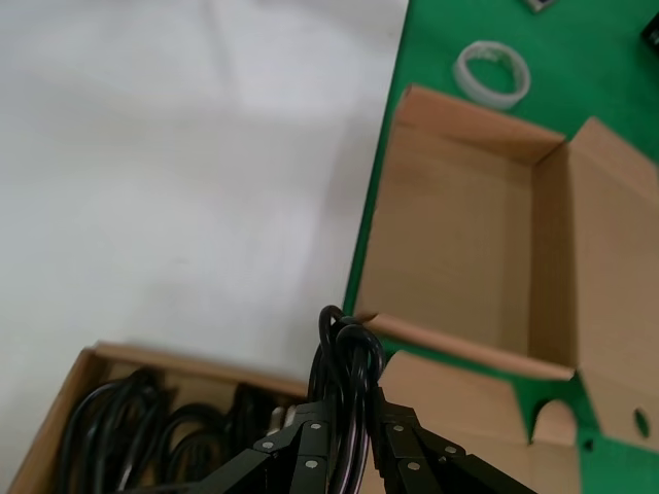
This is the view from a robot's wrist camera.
nearer item, the point at x=246, y=152 vs the point at x=432, y=377 - the point at x=432, y=377
the point at x=157, y=231 depth - 34.5 centimeters
point-to-point distance the point at x=246, y=152–the point at x=157, y=231 - 11.2 centimeters
more remote of the point at x=162, y=90 and the point at x=486, y=395 - the point at x=162, y=90
the point at x=61, y=68 observed depth - 38.1 centimeters
the point at x=295, y=63 depth (from camera) - 44.1 centimeters
3D distance between the point at x=295, y=63 and the point at x=432, y=377 - 35.0 centimeters
